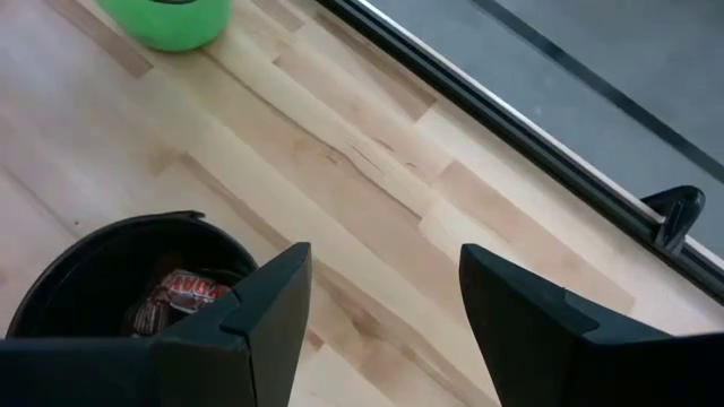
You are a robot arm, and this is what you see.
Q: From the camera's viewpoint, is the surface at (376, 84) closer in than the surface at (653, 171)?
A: Yes
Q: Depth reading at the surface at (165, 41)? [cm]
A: 36.3
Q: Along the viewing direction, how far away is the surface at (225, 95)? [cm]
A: 38.1
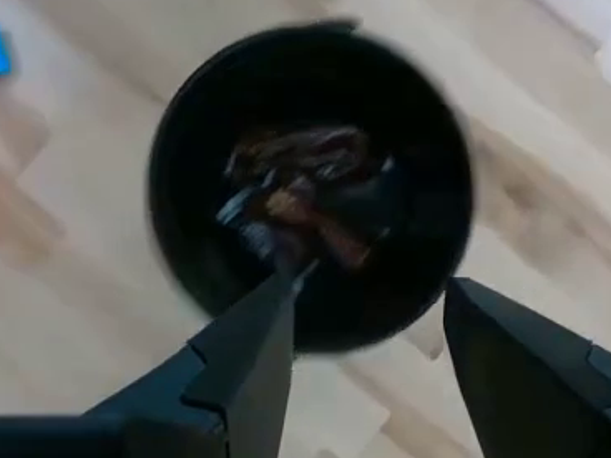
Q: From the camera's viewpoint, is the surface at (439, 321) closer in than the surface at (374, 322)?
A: No
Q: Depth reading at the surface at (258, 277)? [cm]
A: 32.8
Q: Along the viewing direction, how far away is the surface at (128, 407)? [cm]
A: 6.0
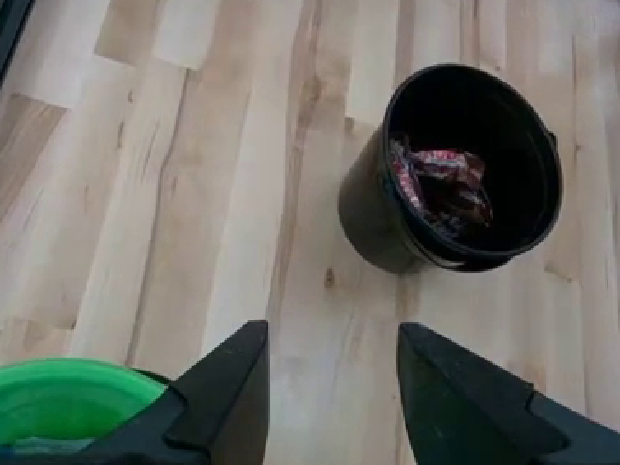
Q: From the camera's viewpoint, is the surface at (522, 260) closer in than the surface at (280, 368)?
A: No
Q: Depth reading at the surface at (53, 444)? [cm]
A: 30.4
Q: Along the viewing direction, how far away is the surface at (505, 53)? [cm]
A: 59.3
